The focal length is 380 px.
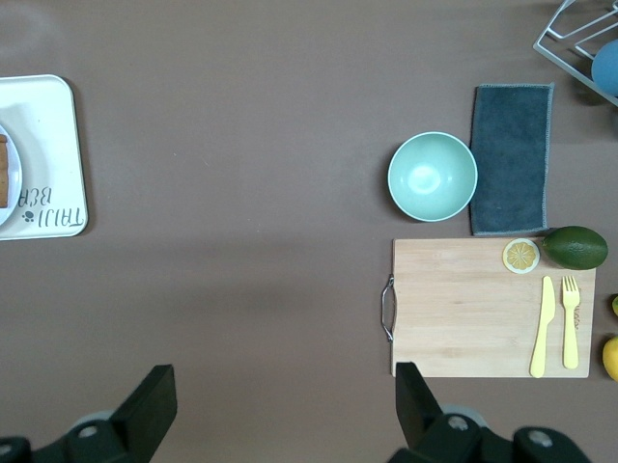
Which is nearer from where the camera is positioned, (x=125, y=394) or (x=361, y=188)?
(x=361, y=188)

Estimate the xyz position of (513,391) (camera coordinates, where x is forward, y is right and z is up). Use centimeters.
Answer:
(63.4, 34.6, -27.1)

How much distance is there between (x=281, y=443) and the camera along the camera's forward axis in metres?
0.662

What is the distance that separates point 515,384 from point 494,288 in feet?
0.572

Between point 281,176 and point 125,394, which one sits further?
point 125,394

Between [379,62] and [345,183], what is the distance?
199mm

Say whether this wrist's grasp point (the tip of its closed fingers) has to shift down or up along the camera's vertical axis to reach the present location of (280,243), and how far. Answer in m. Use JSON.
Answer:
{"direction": "up", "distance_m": 0.042}

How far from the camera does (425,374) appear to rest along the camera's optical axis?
24.84 inches

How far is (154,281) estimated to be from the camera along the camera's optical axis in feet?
2.098

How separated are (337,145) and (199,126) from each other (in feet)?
0.747

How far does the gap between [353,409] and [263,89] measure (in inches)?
22.20

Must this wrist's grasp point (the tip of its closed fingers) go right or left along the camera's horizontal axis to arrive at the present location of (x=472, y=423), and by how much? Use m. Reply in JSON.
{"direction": "right", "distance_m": 0.056}

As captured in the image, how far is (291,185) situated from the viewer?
61.6 cm

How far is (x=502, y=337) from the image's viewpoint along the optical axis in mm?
620

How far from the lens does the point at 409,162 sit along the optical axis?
58.7cm

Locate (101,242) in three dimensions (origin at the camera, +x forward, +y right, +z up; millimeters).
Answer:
(635, -358, -16)

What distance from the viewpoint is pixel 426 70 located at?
58.9cm

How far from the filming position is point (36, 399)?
0.668m

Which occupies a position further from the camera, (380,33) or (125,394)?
(125,394)

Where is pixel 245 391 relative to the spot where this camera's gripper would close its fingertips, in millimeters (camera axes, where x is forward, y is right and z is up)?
(490, -104, -219)

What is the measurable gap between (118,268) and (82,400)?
0.255 metres

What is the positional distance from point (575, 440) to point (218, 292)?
26.21 inches

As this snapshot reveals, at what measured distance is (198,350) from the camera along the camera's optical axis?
650mm

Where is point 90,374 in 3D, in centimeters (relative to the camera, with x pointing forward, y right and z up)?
(66.0, -39.4, -25.3)

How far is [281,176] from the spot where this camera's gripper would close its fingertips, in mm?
478
